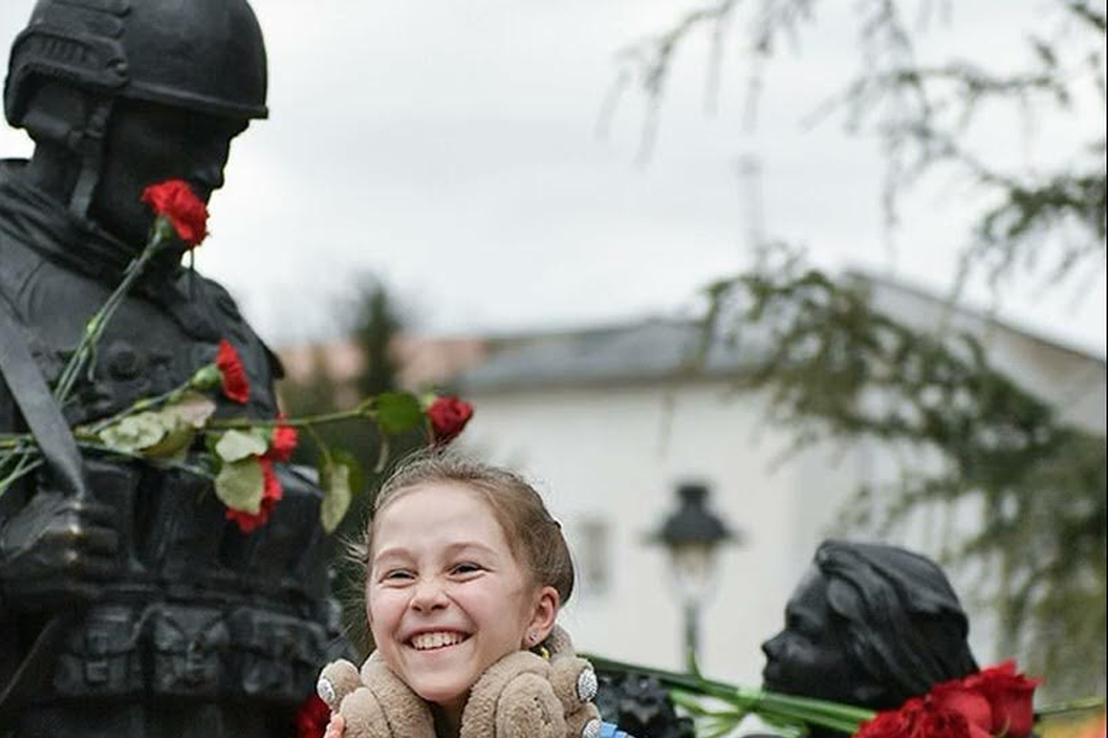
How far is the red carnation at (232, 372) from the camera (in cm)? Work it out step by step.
Opposite edges: (224, 340), (241, 405)
Actual size ≈ 13.0 cm
Size in pixels = √((241 − 224)² + (405 − 340)²) = 67 px
Focal length ≈ 3050 px
Distance = focal length × actual size ÷ size in pixels = 3050 × 13.0 ÷ 67 = 591.8 cm
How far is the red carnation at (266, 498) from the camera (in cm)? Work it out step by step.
Opposite edges: (267, 459), (246, 532)
Actual size ≈ 14.7 cm
Size in pixels = √((267 − 246)² + (532 − 459)²) = 76 px
Distance = focal length × actual size ÷ size in pixels = 3050 × 14.7 ÷ 76 = 589.9 cm
